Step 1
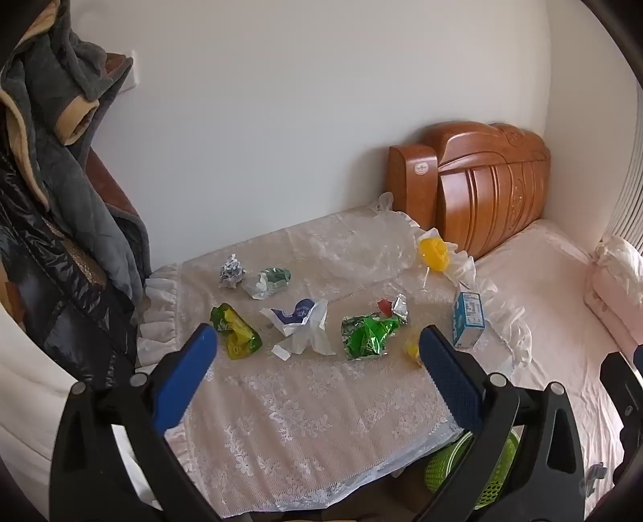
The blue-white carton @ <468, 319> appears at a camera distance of 13.3 inches.
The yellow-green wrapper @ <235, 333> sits 15.8 inches from the camera.
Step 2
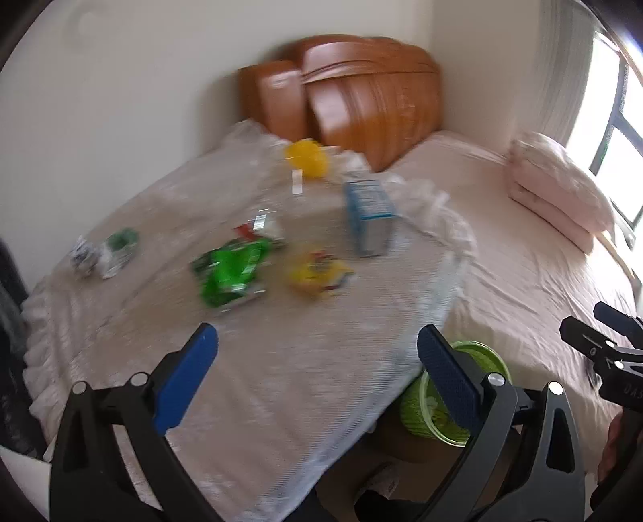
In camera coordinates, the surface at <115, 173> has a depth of 14.9 inches.
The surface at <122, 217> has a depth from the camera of 15.4 inches.
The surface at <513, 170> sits 35.4 inches from the camera.
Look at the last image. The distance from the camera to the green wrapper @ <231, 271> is 9.7 inches.
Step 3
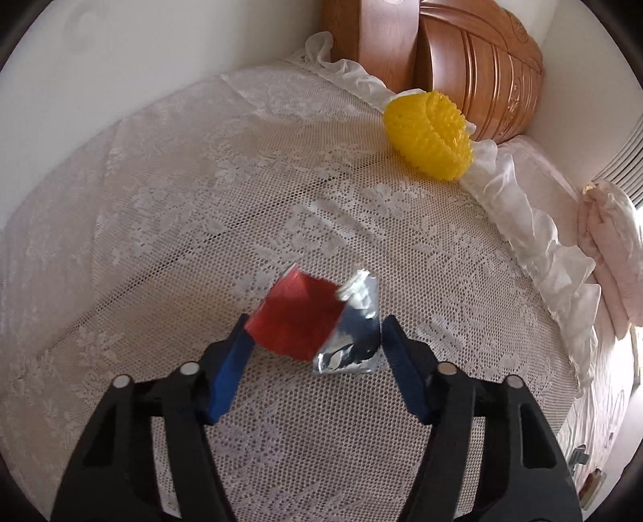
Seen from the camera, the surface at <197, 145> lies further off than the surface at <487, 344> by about 2.1 inches.
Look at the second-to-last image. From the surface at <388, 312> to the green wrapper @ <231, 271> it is 6.8 inches.
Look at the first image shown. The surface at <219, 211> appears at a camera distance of 22.6 inches.
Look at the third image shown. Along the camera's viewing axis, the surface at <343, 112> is 8.3 inches out.
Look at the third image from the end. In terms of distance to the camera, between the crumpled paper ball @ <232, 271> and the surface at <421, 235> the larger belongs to the surface at <421, 235>.
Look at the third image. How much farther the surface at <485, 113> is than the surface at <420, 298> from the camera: 13.1 inches.
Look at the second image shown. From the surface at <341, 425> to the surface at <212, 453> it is 5.0 inches.
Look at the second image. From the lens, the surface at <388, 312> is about 10.3 inches away.
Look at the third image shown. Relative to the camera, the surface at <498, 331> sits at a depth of 5.1 inches.
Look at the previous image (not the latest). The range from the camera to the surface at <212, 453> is 6.5 inches.
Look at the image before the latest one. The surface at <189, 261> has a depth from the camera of 12.1 inches.
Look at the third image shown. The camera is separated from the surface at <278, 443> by 3.8 inches.
